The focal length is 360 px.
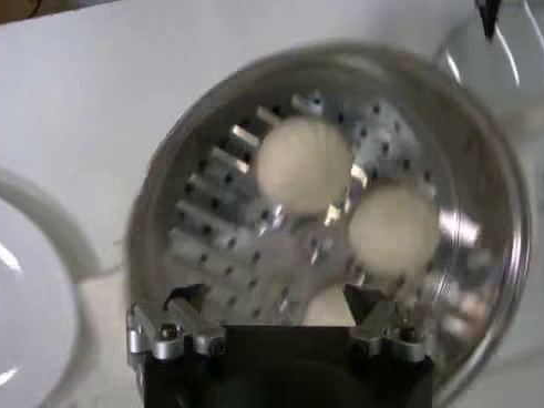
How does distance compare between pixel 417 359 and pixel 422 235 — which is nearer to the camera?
pixel 417 359

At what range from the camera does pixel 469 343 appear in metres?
0.30

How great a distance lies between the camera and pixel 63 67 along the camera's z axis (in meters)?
0.39

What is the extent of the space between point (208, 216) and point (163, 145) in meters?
0.10

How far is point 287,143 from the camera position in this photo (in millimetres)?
276

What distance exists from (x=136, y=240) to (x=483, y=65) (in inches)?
19.32

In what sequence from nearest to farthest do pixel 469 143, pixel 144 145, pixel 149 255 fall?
1. pixel 149 255
2. pixel 469 143
3. pixel 144 145

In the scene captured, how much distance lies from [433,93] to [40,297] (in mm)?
456

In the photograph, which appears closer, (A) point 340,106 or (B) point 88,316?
(A) point 340,106

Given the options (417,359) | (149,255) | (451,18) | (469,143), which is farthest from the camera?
(451,18)

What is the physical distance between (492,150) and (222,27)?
1.021 feet

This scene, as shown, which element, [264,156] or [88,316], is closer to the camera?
[264,156]

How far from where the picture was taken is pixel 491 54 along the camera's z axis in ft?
1.60

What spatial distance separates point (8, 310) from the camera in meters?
0.41

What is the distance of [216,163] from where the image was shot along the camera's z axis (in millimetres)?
299

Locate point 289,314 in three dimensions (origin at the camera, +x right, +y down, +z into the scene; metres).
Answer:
(0.015, 0.099, 0.326)

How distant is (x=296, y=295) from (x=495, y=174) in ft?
0.62

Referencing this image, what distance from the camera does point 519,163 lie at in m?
0.28

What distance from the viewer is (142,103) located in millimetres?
413

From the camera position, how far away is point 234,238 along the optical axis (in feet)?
1.01

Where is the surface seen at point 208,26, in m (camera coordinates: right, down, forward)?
(-0.074, -0.205, 0.416)

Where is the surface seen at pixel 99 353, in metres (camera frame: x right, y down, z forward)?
(-0.221, 0.190, 0.451)

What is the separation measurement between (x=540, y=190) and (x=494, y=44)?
21.6cm
